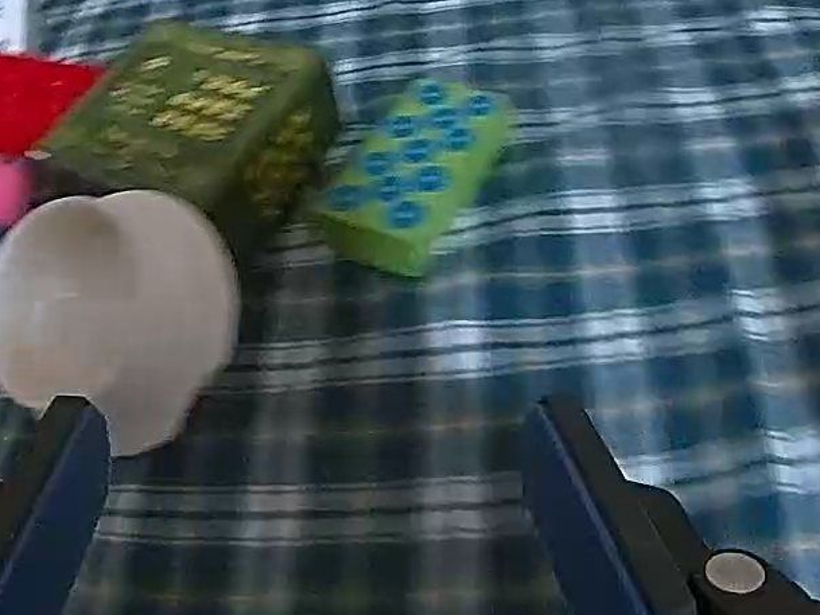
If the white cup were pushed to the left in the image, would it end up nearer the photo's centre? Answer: no
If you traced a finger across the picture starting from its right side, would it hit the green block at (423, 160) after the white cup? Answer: no
